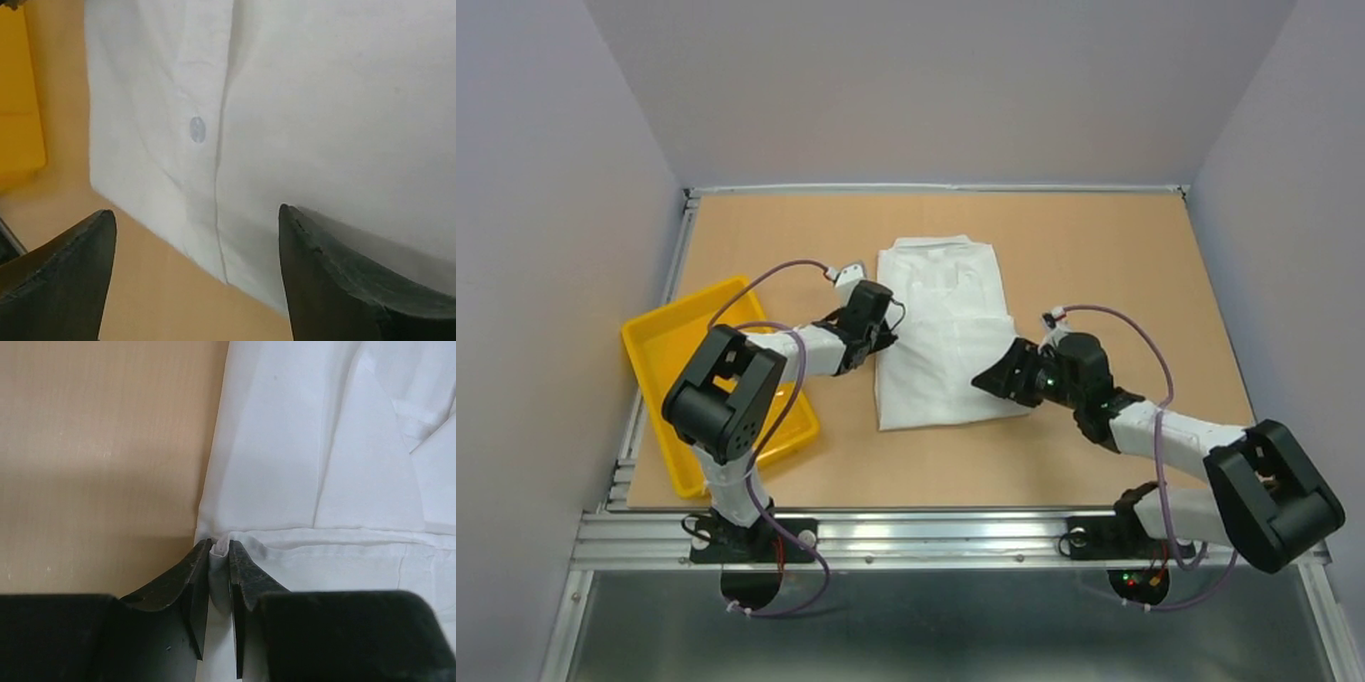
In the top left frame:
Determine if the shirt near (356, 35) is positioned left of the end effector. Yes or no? No
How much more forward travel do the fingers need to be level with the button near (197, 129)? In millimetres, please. 71 mm
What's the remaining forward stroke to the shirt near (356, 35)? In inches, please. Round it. 2 in
